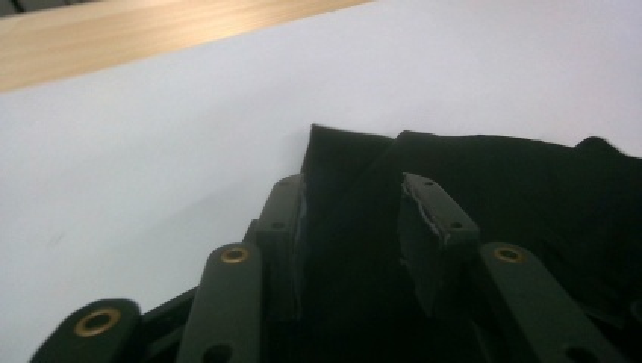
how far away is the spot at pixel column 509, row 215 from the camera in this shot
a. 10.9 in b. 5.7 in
b. 5.7 in
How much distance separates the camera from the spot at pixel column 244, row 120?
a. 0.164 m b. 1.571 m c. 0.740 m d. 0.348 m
a. 0.164 m
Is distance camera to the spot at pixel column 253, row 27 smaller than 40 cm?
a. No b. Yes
b. Yes
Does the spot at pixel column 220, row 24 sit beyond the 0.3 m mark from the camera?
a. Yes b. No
b. No
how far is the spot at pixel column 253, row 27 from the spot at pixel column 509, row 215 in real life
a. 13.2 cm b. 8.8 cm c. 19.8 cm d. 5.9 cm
c. 19.8 cm
